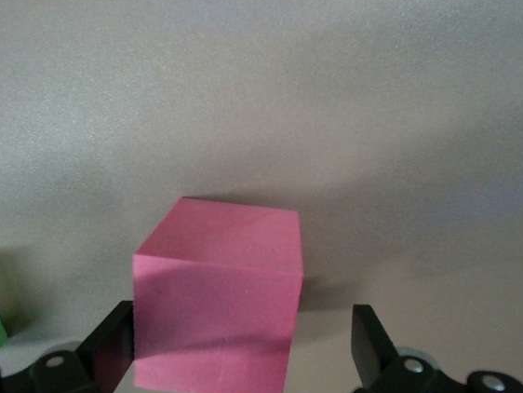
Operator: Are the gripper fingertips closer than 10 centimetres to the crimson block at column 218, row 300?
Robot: yes
